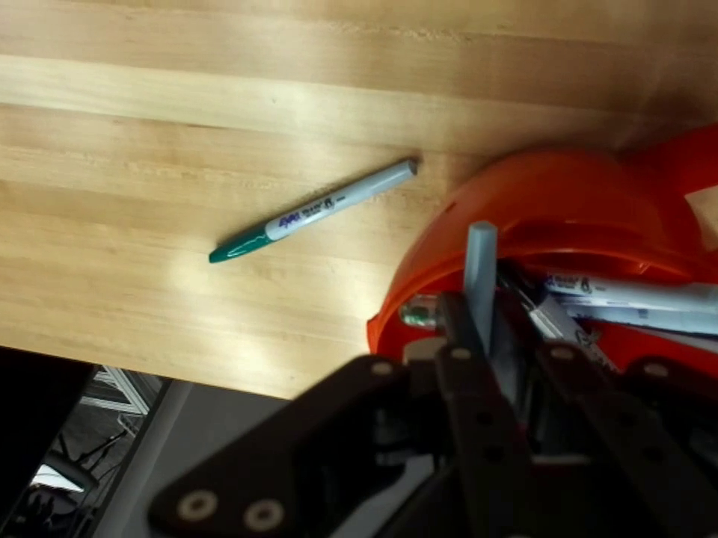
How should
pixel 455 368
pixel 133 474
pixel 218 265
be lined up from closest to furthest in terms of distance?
pixel 455 368 → pixel 218 265 → pixel 133 474

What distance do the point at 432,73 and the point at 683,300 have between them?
12.0cm

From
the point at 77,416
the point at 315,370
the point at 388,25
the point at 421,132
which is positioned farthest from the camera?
the point at 77,416

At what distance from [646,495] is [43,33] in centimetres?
27.4

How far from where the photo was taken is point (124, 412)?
7.511 ft

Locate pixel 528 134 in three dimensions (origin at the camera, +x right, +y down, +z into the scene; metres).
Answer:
(0.068, -0.055, 0.219)

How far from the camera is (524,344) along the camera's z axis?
0.135 meters

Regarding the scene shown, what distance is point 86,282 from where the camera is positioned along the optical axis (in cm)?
37.5

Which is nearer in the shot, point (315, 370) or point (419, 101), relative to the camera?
point (419, 101)

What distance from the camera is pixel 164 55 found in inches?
9.20

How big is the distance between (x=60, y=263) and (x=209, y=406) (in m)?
0.922

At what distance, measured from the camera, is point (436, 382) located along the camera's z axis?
120 mm

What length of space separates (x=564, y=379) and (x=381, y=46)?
0.147m

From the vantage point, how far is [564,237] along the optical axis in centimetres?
16.8

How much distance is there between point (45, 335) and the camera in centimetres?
44.5

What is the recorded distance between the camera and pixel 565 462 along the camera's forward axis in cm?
9.4

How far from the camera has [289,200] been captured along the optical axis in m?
0.277

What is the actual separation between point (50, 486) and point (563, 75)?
2.794m

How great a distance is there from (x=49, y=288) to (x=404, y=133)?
11.44 inches

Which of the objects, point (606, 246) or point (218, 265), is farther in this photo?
point (218, 265)

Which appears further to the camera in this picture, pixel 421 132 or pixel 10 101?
pixel 10 101

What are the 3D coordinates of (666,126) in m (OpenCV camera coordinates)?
(0.116, -0.054, 0.203)

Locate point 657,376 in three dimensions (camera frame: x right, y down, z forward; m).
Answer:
(0.064, 0.023, 0.114)
